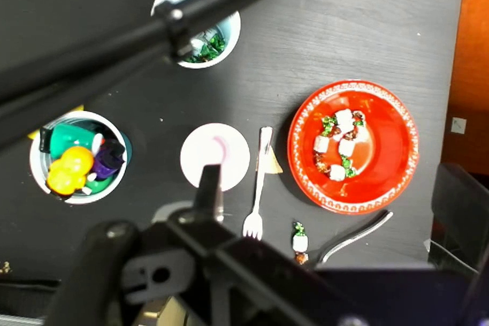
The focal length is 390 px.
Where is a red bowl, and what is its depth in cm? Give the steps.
Pixel: (386, 155)
Edge pixels: (353, 80), (353, 214)
Size in the image = 214 - 80 = 134 px
Actual size ≈ 17.7 cm
Distance = focal length * actual size / size in the image = 390 * 17.7 / 134 = 51.5 cm
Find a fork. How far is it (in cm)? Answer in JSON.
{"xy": [253, 220], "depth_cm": 55.3}
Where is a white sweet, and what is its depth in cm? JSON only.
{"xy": [336, 174], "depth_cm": 55.1}
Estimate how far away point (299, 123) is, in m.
0.507
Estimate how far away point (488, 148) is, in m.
1.408
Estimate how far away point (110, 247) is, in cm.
10.1
